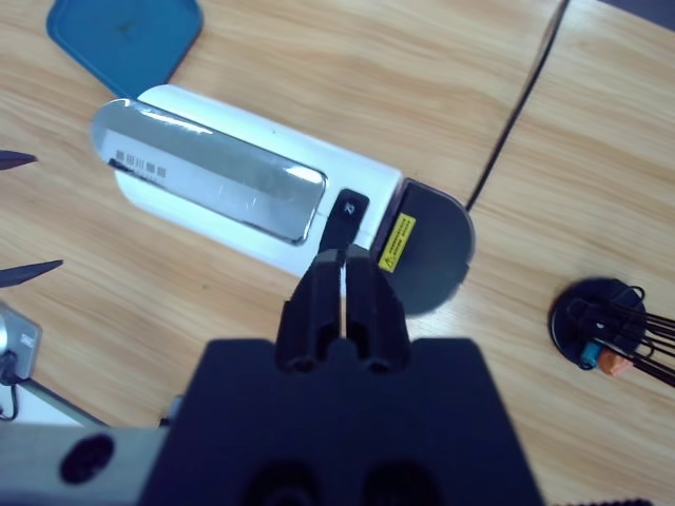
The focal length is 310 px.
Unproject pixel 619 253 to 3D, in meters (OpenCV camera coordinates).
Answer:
(0.331, -0.016, 0.373)

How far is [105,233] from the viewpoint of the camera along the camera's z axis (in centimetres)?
46.5

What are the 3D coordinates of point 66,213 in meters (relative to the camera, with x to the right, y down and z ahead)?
(-0.426, -0.082, 0.472)

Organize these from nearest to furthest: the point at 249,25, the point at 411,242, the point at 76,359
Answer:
the point at 411,242
the point at 249,25
the point at 76,359

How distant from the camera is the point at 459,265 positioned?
9.39 inches

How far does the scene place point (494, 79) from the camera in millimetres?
379

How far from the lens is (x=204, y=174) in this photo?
205 mm

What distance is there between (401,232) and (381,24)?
12.49 inches

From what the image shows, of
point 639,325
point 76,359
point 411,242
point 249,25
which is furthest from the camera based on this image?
point 76,359

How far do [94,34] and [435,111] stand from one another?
0.51 m

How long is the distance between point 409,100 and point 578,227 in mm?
259

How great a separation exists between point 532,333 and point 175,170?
0.42 metres

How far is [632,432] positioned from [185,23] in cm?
80.4

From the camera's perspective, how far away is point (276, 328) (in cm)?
44.0

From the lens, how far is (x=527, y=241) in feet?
1.27

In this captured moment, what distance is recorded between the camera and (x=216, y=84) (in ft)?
1.40

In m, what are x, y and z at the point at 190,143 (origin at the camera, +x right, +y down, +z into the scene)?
(-0.102, -0.081, 0.205)

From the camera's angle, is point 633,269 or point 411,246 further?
point 633,269

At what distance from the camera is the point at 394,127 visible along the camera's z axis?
0.40 meters

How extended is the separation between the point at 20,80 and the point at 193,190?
549 millimetres

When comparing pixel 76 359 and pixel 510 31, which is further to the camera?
pixel 76 359

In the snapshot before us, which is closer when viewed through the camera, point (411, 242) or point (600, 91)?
point (411, 242)

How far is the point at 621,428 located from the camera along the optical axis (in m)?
0.39
